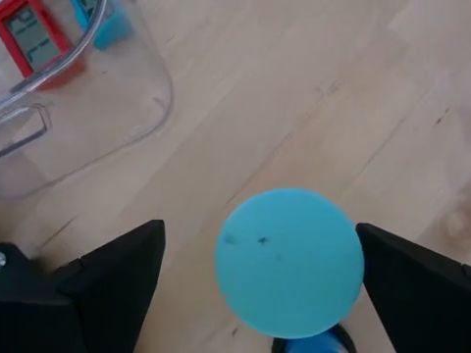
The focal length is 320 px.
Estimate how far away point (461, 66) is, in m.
0.187
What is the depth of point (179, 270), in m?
0.195
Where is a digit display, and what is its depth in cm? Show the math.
Pixel: (39, 48)
Edges: (19, 46), (45, 28)
Size in the image = √((45 - 19)² + (46 - 28)²) = 32 px
Physical size ≈ 2.1 cm
Depth = focal length · physical size / size in the image = 320 · 2.1 / 32 = 21.0 cm
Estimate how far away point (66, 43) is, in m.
0.206
